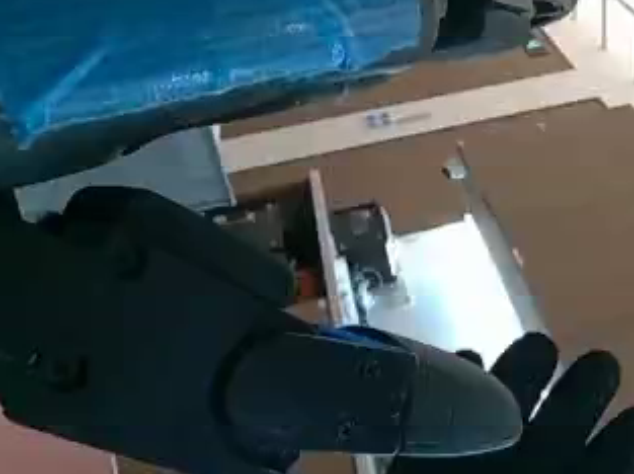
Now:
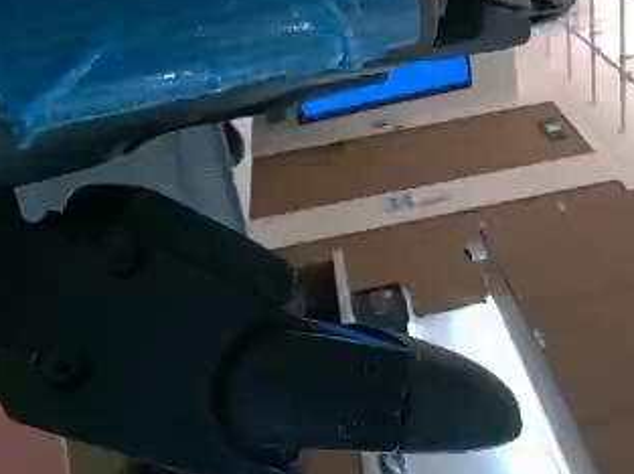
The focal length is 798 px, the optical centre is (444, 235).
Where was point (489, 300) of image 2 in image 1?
[468, 219]
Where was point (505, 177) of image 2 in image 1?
[484, 94]
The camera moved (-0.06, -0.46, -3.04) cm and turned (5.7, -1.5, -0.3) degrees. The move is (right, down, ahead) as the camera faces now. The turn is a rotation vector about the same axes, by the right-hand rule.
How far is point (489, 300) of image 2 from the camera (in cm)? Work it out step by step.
Match in image 1: (468, 219)
Lens distortion: small
Corrected for the turn = (468, 219) rotated by (-5.7, 1.5, 0.3) degrees = (489, 299)
Disparity in y = 299 - 300 = -1 px, too small to triangulate
Depth by eye ~ 352.8 cm
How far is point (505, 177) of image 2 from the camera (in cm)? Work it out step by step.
Match in image 1: (484, 94)
Lens distortion: small
Corrected for the turn = (484, 94) rotated by (-5.7, 1.5, 0.3) degrees = (505, 175)
Disparity in y = 175 - 177 = -2 px, too small to triangulate
Depth by eye ~ 449.1 cm
